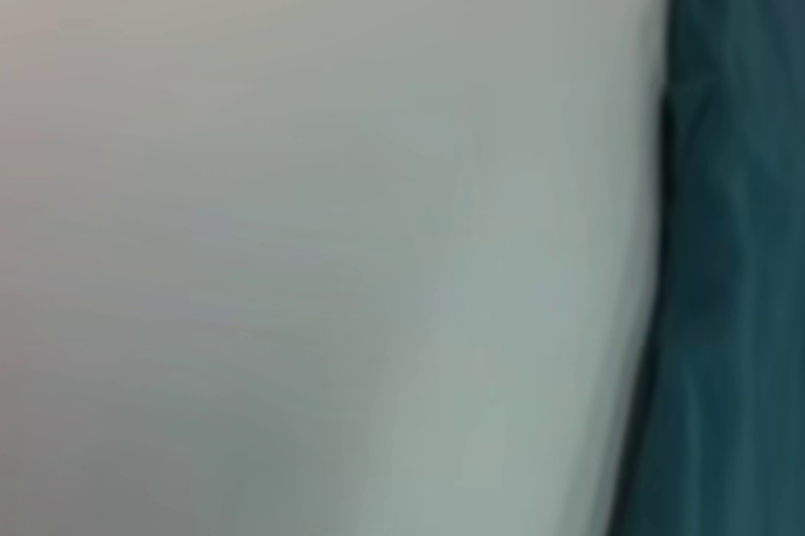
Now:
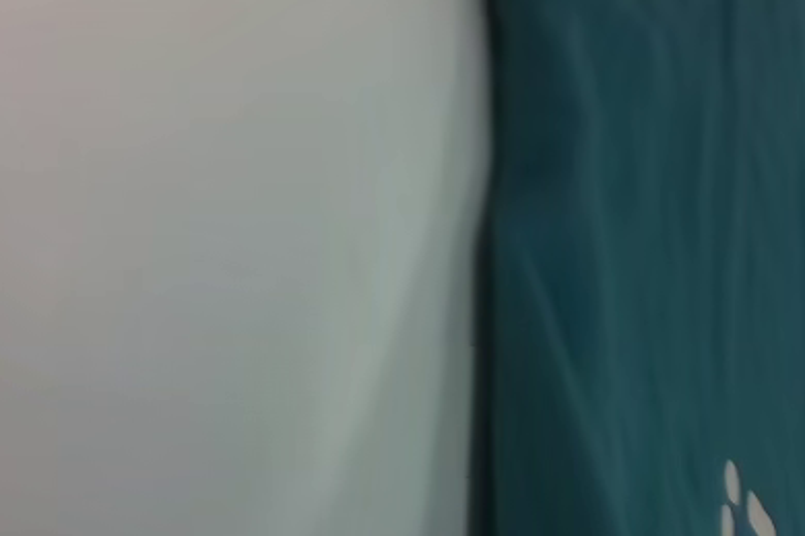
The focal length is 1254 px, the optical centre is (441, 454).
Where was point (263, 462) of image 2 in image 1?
[473, 529]
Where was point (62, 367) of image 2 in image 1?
[352, 431]
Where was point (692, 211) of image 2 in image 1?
out of view
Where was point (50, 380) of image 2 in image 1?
[344, 440]
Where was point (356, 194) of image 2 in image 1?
[558, 311]
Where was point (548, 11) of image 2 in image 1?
[718, 169]
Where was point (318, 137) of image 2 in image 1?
[537, 261]
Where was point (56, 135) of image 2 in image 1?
[367, 245]
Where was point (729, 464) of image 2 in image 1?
out of view
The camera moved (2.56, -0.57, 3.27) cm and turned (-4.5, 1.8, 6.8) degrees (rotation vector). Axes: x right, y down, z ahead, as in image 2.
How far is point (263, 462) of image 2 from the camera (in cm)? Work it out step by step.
Same point in image 1: (473, 529)
Lens distortion: small
Corrected for the turn = (473, 529) rotated by (4.5, -1.8, -6.8) degrees = (436, 429)
Disparity in x = 436 - 263 = 173 px
Pixels from centre = 436 - 441 = -5 px
Depth = (focal length * move right - pixels from centre * move ahead) / disparity = (1254 * 2.56 - (-5) * 3.27) / 173 = (3210.24 - (-16.35)) / 173 = 3226.59 / 173 = 18.7 cm
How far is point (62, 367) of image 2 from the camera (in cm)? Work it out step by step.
Same point in image 1: (352, 431)
Lens distortion: small
Corrected for the turn = (352, 431) rotated by (4.5, -1.8, -6.8) degrees = (304, 345)
Disparity in x = 304 - 62 = 242 px
Pixels from centre = 304 - 441 = -137 px
Depth = (focal length * move right - pixels from centre * move ahead) / disparity = (1254 * 2.56 - (-137) * 3.27) / 242 = (3210.24 - (-447.99)) / 242 = 3658.23 / 242 = 15.1 cm
